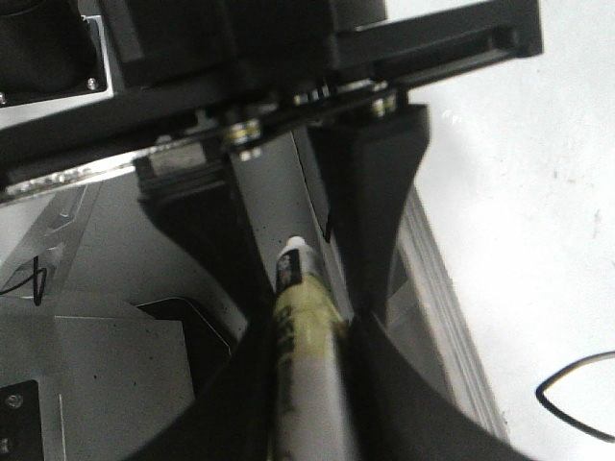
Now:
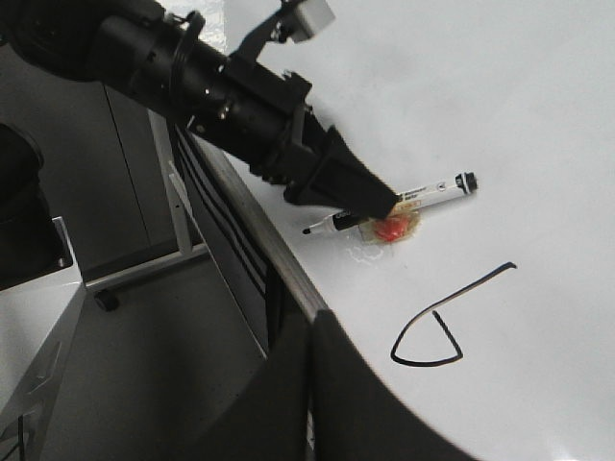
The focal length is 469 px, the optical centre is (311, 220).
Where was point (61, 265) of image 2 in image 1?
[92, 88]
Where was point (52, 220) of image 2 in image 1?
[82, 22]
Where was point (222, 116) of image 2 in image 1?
moved
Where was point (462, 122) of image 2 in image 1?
out of view
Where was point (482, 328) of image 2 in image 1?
out of view
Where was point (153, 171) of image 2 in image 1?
out of view
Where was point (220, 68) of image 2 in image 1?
moved
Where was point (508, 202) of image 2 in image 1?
out of view
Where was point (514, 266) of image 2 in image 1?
out of view
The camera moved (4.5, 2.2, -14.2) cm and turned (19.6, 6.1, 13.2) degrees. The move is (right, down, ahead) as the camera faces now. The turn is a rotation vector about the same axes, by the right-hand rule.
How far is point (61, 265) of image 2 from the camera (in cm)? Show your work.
In image 1: (92, 88)
Lens distortion: small
Corrected for the turn = (92, 88) rotated by (-19.6, -6.1, -13.2) degrees = (26, 309)
Parallax in y = 309 − 265 = 44 px
Pixels from centre = 309 − 220 = 89 px
Depth = (focal length × move down − pixels from centre × move ahead) ÷ parallax = (469 × 2.2 − 89 × (-14.2)) ÷ 44 = (1031.8 − (-1263.8)) ÷ 44 = 2295.6 ÷ 44 = 52.2 cm
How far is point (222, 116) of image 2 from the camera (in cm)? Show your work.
In image 1: it moved, so can't triangulate
Depth by eye ≈ 27.3 cm
